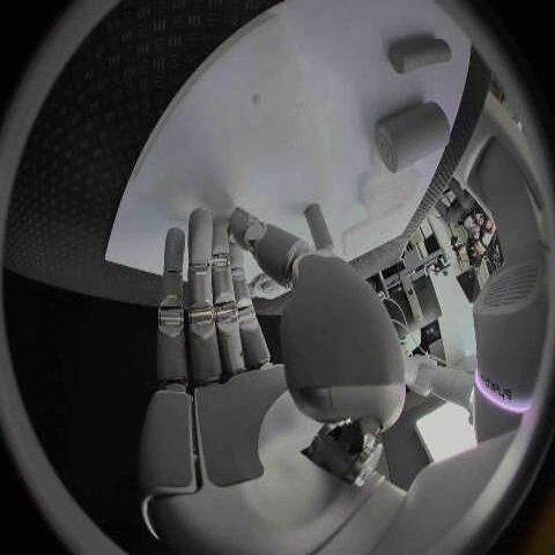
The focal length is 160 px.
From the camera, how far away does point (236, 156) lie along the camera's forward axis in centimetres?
8.7

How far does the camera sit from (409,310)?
3.357 ft

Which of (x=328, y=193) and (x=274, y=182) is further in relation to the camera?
(x=328, y=193)

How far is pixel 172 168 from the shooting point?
0.254ft

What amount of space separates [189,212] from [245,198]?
0.156 feet

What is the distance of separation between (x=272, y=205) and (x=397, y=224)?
26.9 centimetres

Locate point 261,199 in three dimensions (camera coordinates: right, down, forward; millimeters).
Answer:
(-9, -52, 124)

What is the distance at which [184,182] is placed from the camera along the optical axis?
0.088m

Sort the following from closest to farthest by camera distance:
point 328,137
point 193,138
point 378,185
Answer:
point 193,138
point 328,137
point 378,185

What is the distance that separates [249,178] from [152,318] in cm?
29.3

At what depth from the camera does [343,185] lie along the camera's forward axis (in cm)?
13.5

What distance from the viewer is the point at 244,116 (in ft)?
0.220

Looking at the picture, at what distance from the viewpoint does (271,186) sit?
0.116m

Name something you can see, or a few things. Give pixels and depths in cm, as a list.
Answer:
- peg [318, 221]: 12.9 cm

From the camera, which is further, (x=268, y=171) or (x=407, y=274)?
(x=407, y=274)

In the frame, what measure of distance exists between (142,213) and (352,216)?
232mm

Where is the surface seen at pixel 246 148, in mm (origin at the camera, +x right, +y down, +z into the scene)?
(-16, -64, 84)

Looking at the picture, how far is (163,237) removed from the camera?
12.3 centimetres
